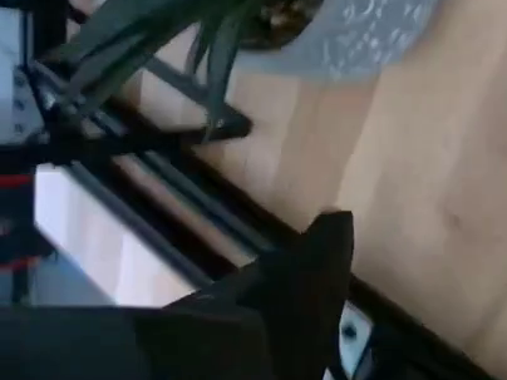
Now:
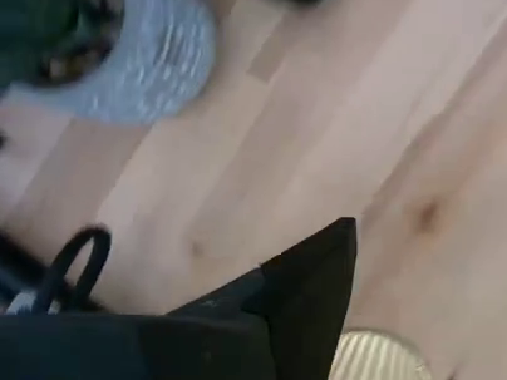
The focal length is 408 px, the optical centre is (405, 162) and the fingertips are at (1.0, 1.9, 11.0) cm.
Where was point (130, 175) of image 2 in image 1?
[365, 138]
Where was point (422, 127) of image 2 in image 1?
out of view
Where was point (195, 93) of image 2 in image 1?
[429, 17]
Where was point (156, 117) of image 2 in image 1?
[390, 57]
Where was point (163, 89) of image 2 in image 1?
[396, 17]
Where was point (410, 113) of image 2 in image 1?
out of view
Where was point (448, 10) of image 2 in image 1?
out of view
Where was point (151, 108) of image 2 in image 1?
[384, 47]
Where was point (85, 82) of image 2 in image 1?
[311, 26]
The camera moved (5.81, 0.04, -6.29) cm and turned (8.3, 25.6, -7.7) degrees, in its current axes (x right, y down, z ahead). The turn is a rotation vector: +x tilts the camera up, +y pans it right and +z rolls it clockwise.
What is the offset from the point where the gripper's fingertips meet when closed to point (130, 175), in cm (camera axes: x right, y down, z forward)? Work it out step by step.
In image 1: (365, 138)
Lens distortion: small, but the shift is too small to rely on once the turn is undone
Estimated depth ~ 23.8 cm
Right of the camera ~ -16.3 cm
Down from the camera ~ 0.7 cm
From the fingertips = (right, down, depth) - fingertips = (-16.3, 0.7, 23.8) - (1.0, 1.9, 11.0) = (-17.3, -1.2, 12.8) cm
Is that point where the fingertips would close? no
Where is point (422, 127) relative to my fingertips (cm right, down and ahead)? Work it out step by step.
In image 1: out of view, so can't triangulate
Estimated depth ~ 22.8 cm
Right of the camera = (x - centre x) * depth / focal length = (422 - 405) * 22.8 / 408 = 1.0 cm
Down from the camera = (y - centre y) * depth / focal length = (127 - 162) * 22.8 / 408 = -2.0 cm
From the fingertips = (right, down, depth) - fingertips = (1.0, -2.0, 22.8) - (1.0, 1.9, 11.0) = (0.0, -3.9, 11.8) cm
Is that point where the fingertips would close? no
